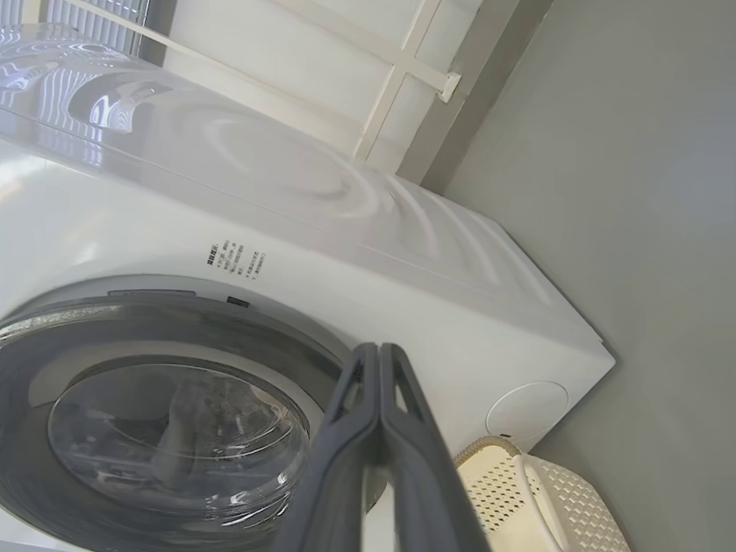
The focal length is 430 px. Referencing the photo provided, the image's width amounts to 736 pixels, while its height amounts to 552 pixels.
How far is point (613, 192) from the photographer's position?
615mm

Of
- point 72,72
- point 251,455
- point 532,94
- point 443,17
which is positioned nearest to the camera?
point 72,72

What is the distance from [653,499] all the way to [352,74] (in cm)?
101.0

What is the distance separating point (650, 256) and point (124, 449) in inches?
26.66

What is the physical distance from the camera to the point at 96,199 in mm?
329

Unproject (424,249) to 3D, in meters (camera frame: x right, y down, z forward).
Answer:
(0.064, -0.029, 0.489)

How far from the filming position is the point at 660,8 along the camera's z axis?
2.106 ft

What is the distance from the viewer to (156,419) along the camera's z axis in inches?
19.20

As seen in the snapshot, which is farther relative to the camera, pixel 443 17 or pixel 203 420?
pixel 443 17

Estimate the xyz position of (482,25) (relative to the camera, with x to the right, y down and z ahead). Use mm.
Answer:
(280, -607, 1045)

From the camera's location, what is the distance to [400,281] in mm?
401

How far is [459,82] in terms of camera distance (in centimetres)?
104.8

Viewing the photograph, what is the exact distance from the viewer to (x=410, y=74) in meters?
1.050

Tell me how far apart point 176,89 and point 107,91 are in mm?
123

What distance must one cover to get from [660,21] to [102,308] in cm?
82.0

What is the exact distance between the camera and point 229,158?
0.451 m

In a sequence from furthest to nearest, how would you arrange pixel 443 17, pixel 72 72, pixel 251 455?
pixel 443 17, pixel 251 455, pixel 72 72

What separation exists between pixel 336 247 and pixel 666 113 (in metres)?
0.504

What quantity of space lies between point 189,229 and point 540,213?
60.4 centimetres

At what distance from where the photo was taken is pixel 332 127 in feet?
3.637

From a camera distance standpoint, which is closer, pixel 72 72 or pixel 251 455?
pixel 72 72

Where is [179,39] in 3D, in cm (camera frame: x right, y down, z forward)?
(-42.7, -53.6, 96.9)

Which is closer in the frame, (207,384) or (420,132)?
(207,384)
